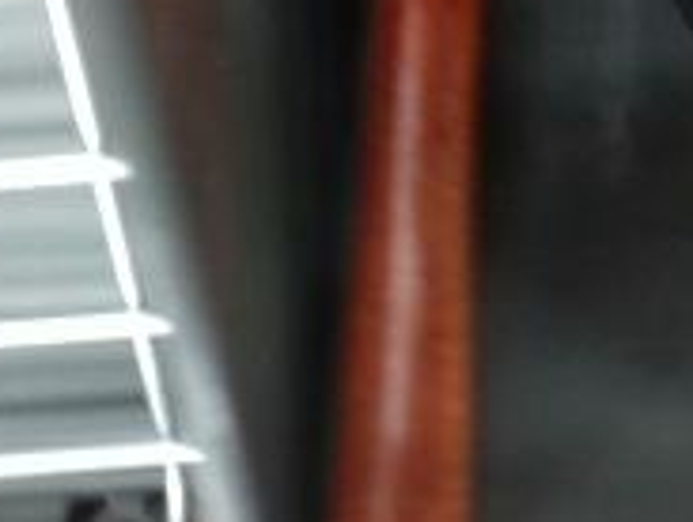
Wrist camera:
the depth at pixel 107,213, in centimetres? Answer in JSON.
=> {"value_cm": 18.3}
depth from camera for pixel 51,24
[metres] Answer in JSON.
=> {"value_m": 0.174}
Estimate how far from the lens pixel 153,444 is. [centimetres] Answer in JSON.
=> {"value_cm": 21.1}
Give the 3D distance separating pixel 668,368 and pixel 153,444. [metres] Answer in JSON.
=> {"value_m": 0.133}
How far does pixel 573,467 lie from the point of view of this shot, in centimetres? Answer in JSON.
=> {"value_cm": 8.7}
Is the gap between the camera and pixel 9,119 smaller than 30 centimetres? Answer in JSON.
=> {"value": true}
